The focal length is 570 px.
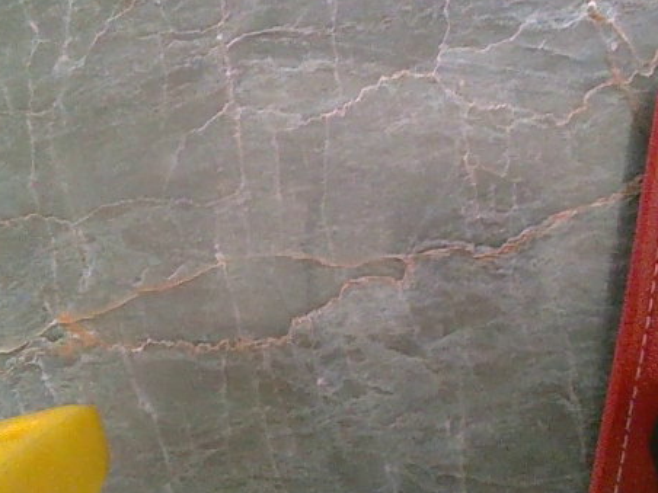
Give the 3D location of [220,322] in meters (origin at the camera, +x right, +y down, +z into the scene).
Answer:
(-0.021, 0.015, 0.117)

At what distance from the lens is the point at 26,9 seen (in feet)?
0.413

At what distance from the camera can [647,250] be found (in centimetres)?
9.5

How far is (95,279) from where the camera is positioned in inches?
4.84

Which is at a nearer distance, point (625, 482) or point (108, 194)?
point (625, 482)

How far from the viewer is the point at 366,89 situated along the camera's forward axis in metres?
0.110

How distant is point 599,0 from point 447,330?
0.068 metres

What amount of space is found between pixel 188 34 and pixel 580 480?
11.5cm

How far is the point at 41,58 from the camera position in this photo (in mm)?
125

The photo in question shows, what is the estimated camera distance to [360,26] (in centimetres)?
11.0

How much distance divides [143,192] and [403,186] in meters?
0.054

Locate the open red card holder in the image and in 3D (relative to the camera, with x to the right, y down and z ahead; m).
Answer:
(649, 294), at (0.055, 0.008, 0.095)

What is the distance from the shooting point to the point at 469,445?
10.7 cm

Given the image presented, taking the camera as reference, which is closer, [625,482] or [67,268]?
[625,482]

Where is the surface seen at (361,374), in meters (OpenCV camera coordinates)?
(0.006, 0.024, 0.111)

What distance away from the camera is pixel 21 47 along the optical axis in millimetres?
126

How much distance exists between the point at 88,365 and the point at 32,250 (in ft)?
0.089
